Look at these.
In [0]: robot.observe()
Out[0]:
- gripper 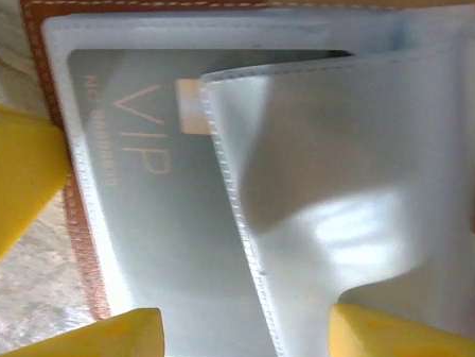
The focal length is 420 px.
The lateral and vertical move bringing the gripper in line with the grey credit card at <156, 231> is 2 centimetres left and 1 centimetre up.
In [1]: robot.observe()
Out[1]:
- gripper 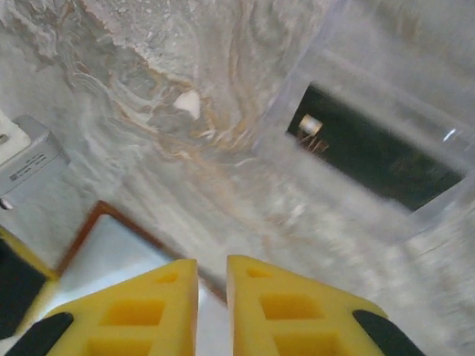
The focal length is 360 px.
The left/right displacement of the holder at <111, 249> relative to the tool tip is 7 centimetres left.
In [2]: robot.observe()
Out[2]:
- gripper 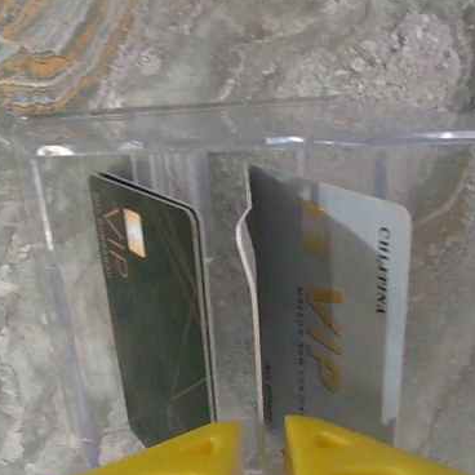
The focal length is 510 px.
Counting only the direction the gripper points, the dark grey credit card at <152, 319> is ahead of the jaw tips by 4 centimetres.
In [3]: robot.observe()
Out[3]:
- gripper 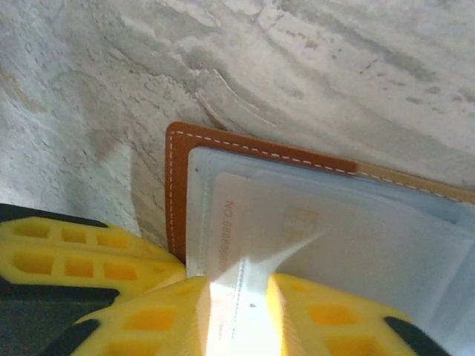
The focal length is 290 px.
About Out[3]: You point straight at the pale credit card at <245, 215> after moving 0 centimetres right and 2 centimetres up.
